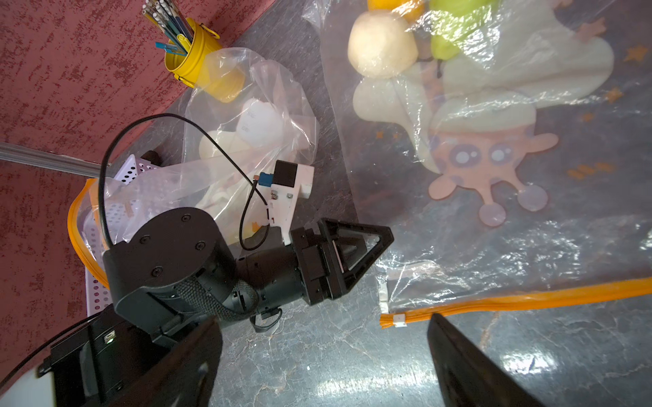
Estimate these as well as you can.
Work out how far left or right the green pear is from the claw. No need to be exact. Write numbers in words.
one hundred fifty-nine millimetres to the right
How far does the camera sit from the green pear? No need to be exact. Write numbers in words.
two hundred ninety-two millimetres
